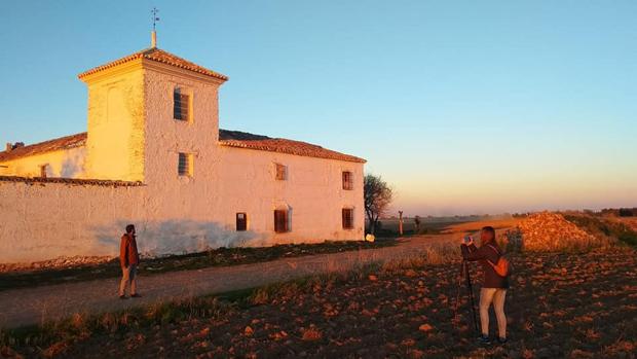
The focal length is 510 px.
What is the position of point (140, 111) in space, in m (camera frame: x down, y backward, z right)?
(-2.61, -19.59, -6.85)

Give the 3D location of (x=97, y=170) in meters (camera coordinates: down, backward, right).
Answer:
(-0.39, -21.42, -9.31)

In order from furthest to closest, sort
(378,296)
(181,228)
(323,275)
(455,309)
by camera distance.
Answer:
(181,228)
(323,275)
(378,296)
(455,309)

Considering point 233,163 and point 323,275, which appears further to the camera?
point 233,163

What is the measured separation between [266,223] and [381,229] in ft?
66.7

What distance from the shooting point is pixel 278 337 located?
24.4 feet

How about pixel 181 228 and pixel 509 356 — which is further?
pixel 181 228

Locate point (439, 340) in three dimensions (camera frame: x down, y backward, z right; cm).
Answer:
(223, -704, 167)

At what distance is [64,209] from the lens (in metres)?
16.9

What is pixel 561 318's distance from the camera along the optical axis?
326 inches

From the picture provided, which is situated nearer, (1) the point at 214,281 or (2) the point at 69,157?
(1) the point at 214,281

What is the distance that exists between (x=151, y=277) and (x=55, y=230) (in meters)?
4.39

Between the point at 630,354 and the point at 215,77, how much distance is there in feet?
63.0

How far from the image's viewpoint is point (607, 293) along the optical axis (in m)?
10.3

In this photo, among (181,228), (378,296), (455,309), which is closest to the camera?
(455,309)

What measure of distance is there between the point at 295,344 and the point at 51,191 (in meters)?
12.9

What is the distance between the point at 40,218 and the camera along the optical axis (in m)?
16.3

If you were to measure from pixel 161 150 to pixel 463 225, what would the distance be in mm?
39511

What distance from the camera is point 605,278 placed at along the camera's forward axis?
12656 mm

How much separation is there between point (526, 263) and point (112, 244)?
1393 cm

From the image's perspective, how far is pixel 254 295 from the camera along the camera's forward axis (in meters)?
10.7

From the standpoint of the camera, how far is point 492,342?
275 inches

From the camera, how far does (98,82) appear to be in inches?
848
